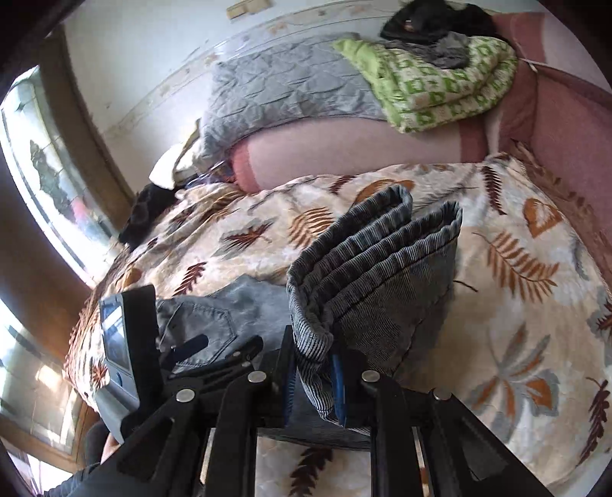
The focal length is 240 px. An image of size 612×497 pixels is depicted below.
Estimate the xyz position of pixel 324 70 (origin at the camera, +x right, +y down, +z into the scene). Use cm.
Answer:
(3.8, -53.1, 46.0)

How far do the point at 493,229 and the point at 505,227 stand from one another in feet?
0.10

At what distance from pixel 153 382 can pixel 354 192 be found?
1.689ft

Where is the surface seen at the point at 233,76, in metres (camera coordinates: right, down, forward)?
(-0.260, -0.651, 0.561)

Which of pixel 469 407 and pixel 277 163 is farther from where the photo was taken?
pixel 277 163

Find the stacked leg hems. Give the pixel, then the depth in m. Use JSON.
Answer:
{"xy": [378, 244], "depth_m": 0.141}

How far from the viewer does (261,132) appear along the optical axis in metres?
0.62

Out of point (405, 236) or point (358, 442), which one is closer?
point (405, 236)

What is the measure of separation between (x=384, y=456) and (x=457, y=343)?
0.804 feet

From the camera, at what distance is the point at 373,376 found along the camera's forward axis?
74 mm

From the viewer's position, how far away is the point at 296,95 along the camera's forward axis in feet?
1.63

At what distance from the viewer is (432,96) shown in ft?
1.17

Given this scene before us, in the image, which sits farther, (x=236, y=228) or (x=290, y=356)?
(x=236, y=228)

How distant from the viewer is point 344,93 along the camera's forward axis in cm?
46.9

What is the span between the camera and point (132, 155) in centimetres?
94.4

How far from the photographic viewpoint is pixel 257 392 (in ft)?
0.23

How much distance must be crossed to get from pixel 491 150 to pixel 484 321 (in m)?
0.59

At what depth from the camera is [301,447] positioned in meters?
0.20
